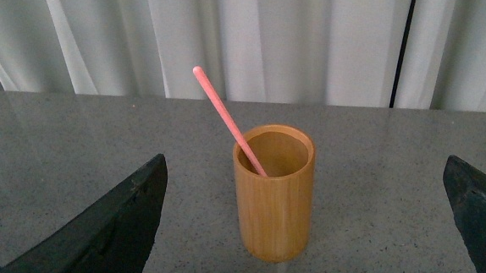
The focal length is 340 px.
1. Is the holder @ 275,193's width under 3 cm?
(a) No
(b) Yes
a
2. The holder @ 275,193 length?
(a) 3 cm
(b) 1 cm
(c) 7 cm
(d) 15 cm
d
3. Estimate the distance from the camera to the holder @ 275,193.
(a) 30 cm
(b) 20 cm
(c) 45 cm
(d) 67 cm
a
